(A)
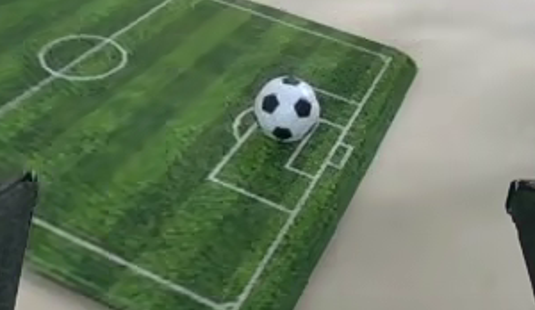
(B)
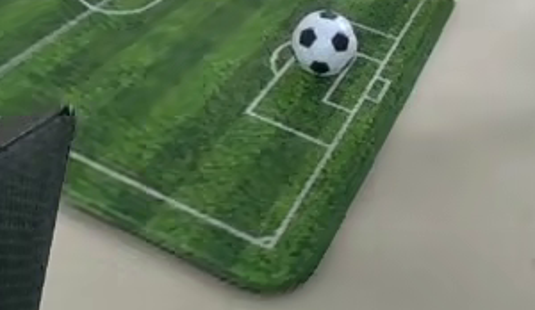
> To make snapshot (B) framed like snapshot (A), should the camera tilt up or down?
up
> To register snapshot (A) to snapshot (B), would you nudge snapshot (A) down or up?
up
